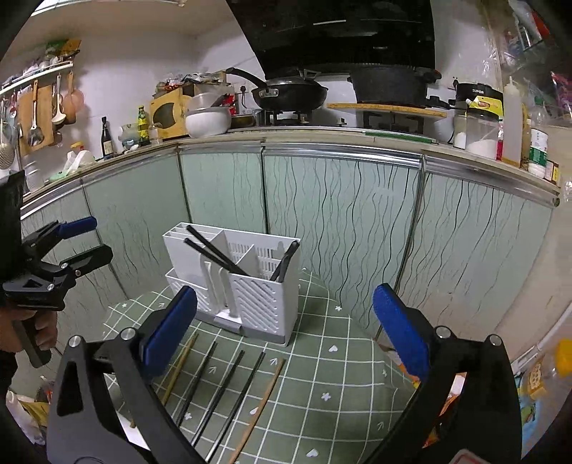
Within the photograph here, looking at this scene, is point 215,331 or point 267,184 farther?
point 267,184

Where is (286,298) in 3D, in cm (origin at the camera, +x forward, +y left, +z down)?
(30.3, -0.3, 10.0)

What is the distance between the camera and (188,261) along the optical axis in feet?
1.166

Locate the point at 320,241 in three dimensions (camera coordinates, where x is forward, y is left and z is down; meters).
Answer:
(0.658, -0.109, 0.040)

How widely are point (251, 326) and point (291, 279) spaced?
0.121 meters

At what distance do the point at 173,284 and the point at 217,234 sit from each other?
0.456 ft

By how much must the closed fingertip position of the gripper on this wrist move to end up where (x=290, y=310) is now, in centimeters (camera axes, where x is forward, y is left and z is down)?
(21.4, -1.0, 9.8)

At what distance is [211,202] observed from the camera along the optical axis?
33.49 inches

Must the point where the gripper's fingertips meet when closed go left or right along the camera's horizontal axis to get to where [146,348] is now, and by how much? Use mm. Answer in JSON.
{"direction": "left", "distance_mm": 51}

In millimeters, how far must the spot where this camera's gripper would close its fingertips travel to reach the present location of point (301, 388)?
265

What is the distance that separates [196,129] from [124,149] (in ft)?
2.258

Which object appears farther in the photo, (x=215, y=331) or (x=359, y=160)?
(x=359, y=160)

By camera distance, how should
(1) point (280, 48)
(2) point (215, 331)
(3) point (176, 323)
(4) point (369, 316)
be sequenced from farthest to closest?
1. (1) point (280, 48)
2. (4) point (369, 316)
3. (2) point (215, 331)
4. (3) point (176, 323)

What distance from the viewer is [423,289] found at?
0.515 meters

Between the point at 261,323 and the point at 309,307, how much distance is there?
0.139 meters

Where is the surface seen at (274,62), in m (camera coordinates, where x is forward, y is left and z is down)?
(0.926, 0.052, -0.881)

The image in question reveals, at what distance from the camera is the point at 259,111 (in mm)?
1007

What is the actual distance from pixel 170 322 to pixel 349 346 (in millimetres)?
363

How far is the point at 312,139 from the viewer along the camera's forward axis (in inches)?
21.21

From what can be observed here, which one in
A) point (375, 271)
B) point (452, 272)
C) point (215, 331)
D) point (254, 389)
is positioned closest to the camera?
point (254, 389)

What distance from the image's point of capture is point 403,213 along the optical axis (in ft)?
1.601

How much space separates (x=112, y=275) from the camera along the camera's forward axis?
665mm

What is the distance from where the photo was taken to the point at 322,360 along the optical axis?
32.6cm

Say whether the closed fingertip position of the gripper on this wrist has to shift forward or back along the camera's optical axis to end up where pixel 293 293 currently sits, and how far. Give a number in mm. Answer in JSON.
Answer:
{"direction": "forward", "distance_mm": 212}

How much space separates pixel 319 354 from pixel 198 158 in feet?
2.551

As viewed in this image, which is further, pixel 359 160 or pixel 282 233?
pixel 282 233

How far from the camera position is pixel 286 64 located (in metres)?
0.916
